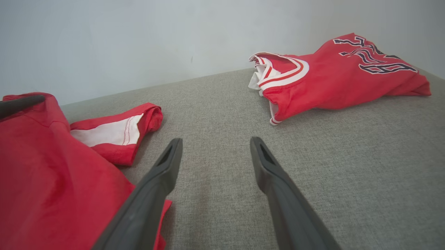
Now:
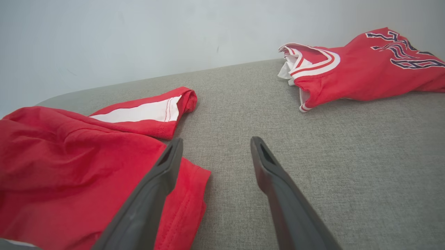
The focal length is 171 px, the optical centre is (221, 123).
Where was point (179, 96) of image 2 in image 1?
[141, 114]
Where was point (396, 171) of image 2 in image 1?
[374, 186]
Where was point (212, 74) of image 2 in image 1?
[183, 87]
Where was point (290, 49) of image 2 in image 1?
[260, 58]
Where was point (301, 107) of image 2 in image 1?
[271, 120]
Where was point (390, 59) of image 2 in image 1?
[359, 65]
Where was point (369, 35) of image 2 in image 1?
[336, 41]
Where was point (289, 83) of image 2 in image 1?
[260, 94]
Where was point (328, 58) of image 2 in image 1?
[297, 66]
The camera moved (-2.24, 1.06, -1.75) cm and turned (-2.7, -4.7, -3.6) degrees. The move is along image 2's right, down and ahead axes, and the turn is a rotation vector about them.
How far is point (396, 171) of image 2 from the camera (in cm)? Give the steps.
In image 1: (374, 186)
Lens distortion: too large to triangulate
Depth by eye ≈ 13.5 cm
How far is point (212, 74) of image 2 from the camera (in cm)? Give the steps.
In image 1: (183, 87)
Lens distortion: small
Without the rotation = (183, 87) rotated by (2.7, 4.7, 3.6) degrees = (200, 77)
Parallax in x = 200 - 212 = -12 px
Pixels from centre = 200 - 221 = -21 px
Depth = (focal length · move right - pixels from centre · move ahead) / parallax = (171 · (-2.24) - (-21) · (-1.75)) / (-12) = (-383.04 - 36.75) / (-12) = -419.79 / (-12) = 35.0 cm
